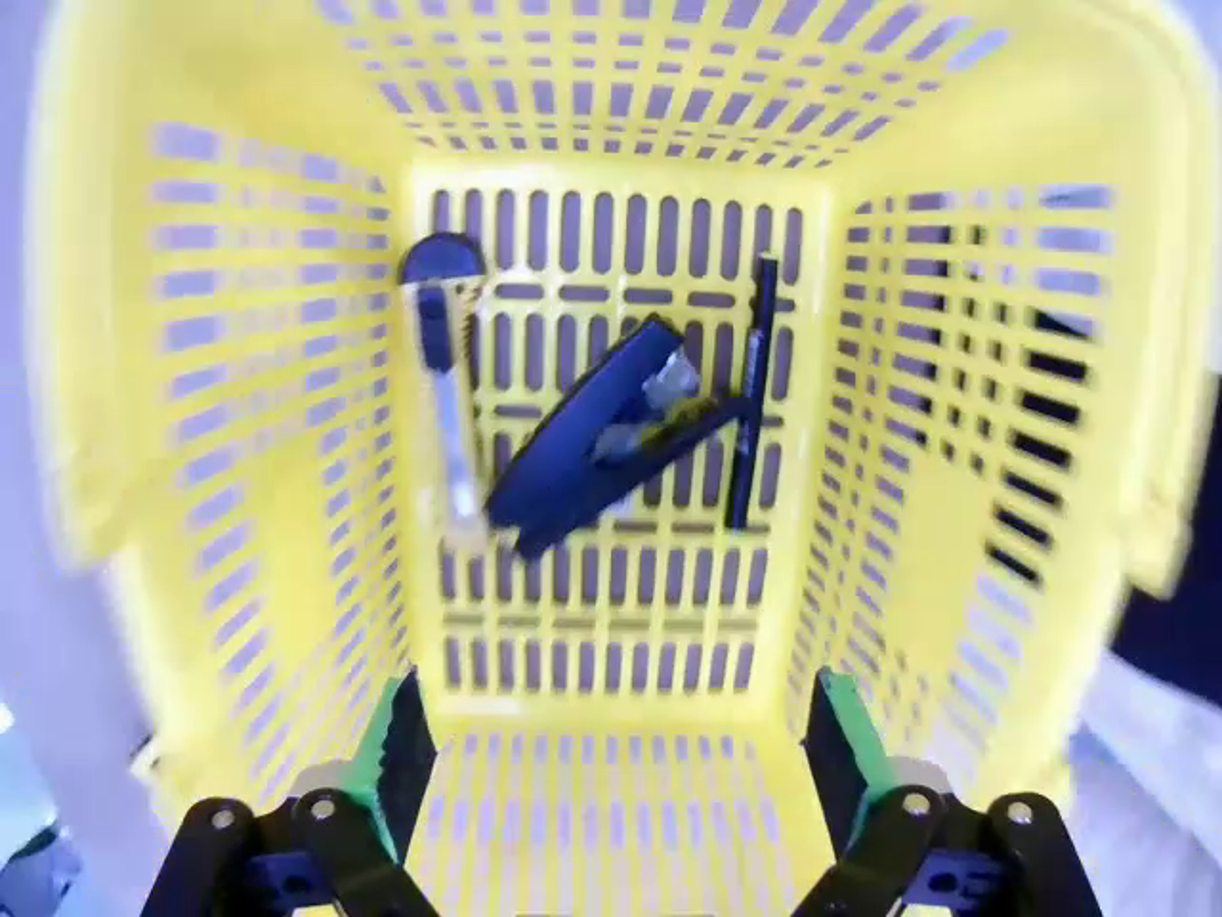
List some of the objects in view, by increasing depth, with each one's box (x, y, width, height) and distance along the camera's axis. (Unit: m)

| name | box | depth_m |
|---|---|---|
| yellow plastic basket | [29, 0, 1189, 915] | 0.181 |
| black pen | [726, 258, 53, 271] | 0.283 |
| black stapler | [487, 315, 265, 245] | 0.295 |

